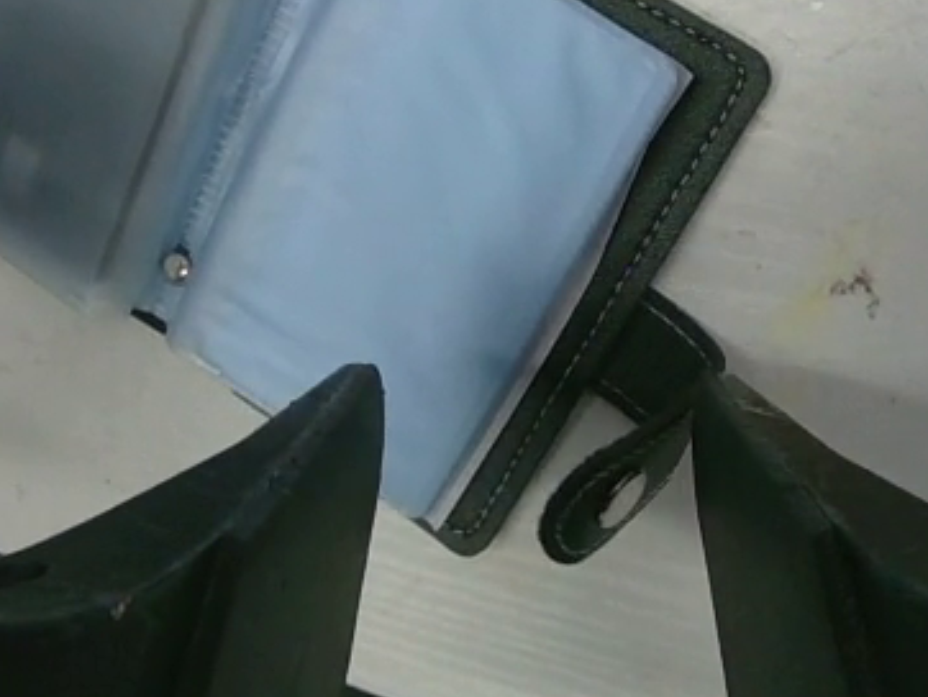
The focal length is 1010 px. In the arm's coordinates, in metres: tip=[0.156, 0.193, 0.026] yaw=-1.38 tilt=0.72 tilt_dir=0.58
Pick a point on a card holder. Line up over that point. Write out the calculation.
Card holder: pixel (267, 90)
Spot straight below the gripper: (575, 349)
Offset right in the picture ≈ -0.055 m
Offset up in the picture ≈ 0.041 m
Picture right, in the arm's axes = (cos(yaw), sin(yaw)) = (cos(-1.38), sin(-1.38)) = (0.190, -0.982)
Picture up, in the arm's axes = (-sin(yaw), cos(yaw)) = (0.982, 0.190)
Move = offset right × picture right + offset up × picture up = -0.055 × (0.190, -0.982) + 0.041 × (0.982, 0.190) = (0.030, 0.062) m
Target = tip + move = (0.156, 0.193) + (0.030, 0.062) = (0.186, 0.255) m
Distance to move = √(0.030² + 0.062²) = 0.069 m
Lined up to begin with (within 0.02 m)? 0.069 ≥ 0.02, so no
